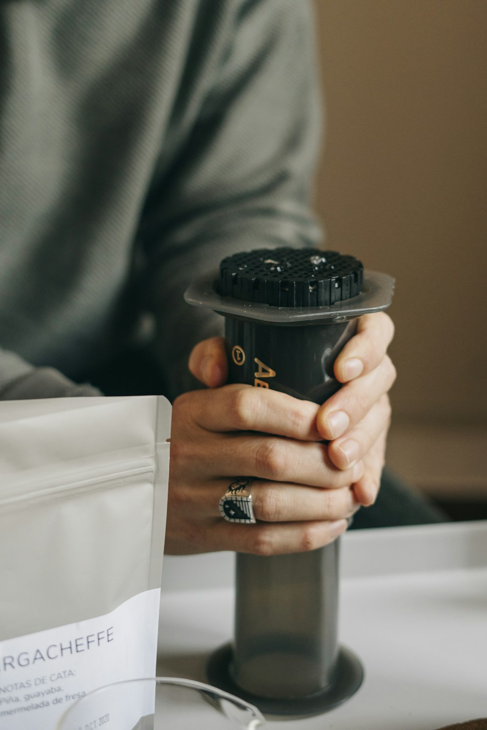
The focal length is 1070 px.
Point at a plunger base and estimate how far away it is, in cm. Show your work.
Position in the image: (291, 706)
Edges: (208, 679), (357, 689)
Span in the image = √((357 − 208)² + (689 − 679)²) = 149 px
Physical span ≈ 7.6 cm
Distance = focal length × physical span ÷ span in the image = 1070 × 7.6 ÷ 149 = 54.6 cm
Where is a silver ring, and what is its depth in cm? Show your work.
Position in the image: (238, 502)
Edges: (236, 521), (240, 477)
Span in the image = √((240 − 236)² + (521 − 477)²) = 44 px
Physical span ≈ 2.2 cm
Distance = focal length × physical span ÷ span in the image = 1070 × 2.2 ÷ 44 = 53.5 cm
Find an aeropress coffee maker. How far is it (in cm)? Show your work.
Position in the image: (298, 364)
Edges: (287, 247), (287, 715)
Span in the image = 715 − 247 = 468 px
Physical span ≈ 23.0 cm
Distance = focal length × physical span ÷ span in the image = 1070 × 23.0 ÷ 468 = 52.6 cm
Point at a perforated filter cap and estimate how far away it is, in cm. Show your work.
Position in the image: (291, 277)
Edges: (220, 276), (363, 277)
Span in the image = √((363 − 220)² + (277 − 276)²) = 143 px
Physical span ≈ 6.6 cm
Distance = focal length × physical span ÷ span in the image = 1070 × 6.6 ÷ 143 = 49.4 cm
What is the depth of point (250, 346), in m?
0.502
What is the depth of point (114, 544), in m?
0.436
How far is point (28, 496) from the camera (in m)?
0.418
